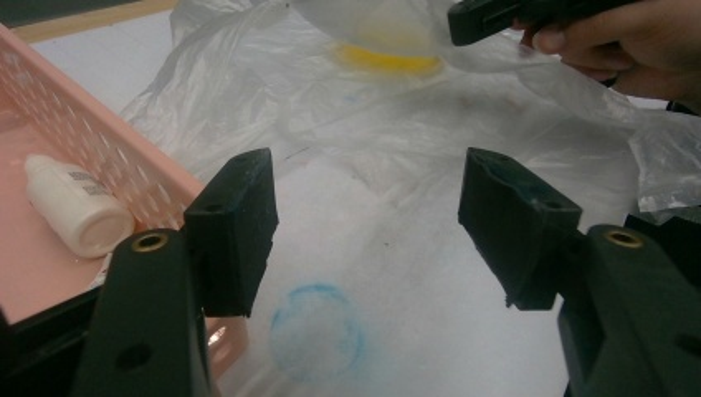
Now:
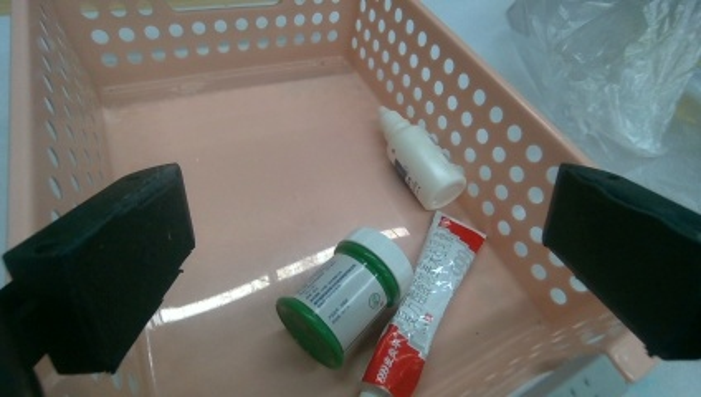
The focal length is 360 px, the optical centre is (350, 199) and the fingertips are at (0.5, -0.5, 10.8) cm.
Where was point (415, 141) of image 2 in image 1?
[46, 184]
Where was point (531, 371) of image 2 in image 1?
out of view
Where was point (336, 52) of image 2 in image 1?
[5, 106]
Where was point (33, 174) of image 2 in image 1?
out of view
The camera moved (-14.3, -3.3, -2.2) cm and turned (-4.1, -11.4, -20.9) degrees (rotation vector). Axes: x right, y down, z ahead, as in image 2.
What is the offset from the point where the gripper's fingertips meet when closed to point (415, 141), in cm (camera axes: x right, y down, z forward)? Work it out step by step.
Match in image 1: (46, 184)
Lens distortion: small
Corrected for the turn = (46, 184) rotated by (4.1, 11.4, 20.9) degrees = (173, 78)
Shift in x = 173 − 415 = -242 px
Pixels from centre = 173 − 350 = -177 px
Depth = (focal length × move right − pixels from centre × move ahead) ÷ shift = (360 × (-14.3) − (-177) × (-2.2)) ÷ (-242) = (-5148 − 389.4) ÷ (-242) = -5537.4 ÷ (-242) = 22.9 cm
Right of the camera = (x − centre x) × depth ÷ focal length = (415 − 350) × 22.9 ÷ 360 = 4.1 cm
Down from the camera = (y − centre y) × depth ÷ focal length = (141 − 199) × 22.9 ÷ 360 = -3.7 cm
Offset = (right, down, depth) − fingertips = (4.1, -3.7, 22.9) − (0.5, -0.5, 10.8) = (3.6, -3.2, 12.1) cm
Between the fingers? no
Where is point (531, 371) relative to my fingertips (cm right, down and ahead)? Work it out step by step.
Match in image 1: out of view, so can't triangulate
Depth ≈ 13.0 cm
Right of the camera = (x − centre x) × depth ÷ focal length = (531 − 350) × 13.0 ÷ 360 = 6.5 cm
Down from the camera = (y − centre y) × depth ÷ focal length = (371 − 199) × 13.0 ÷ 360 = 6.2 cm
Offset = (right, down, depth) − fingertips = (6.5, 6.2, 13.0) − (0.5, -0.5, 10.8) = (6.0, 6.7, 2.2) cm
Between the fingers? no
